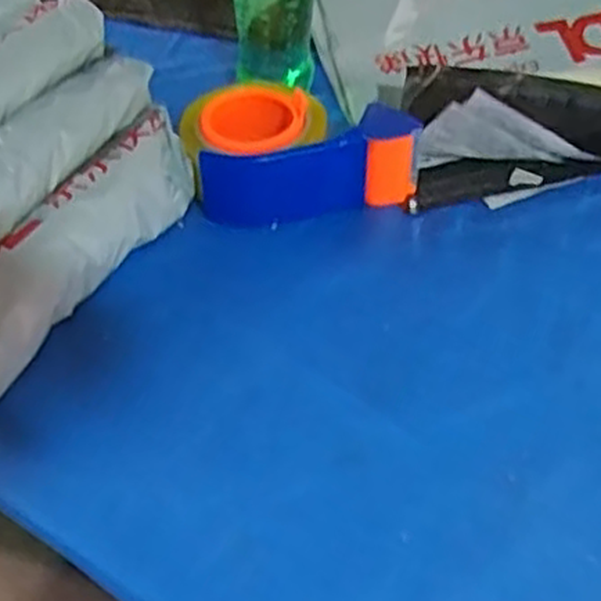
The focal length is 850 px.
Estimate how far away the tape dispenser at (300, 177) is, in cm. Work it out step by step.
Opposite edges: (179, 129), (420, 129)
Real size ≈ 17.3 cm
Size in pixels = 420 − 179 = 241 px
Distance from the camera = focal length × real size ÷ size in pixels = 850 × 17.3 ÷ 241 = 61.0 cm
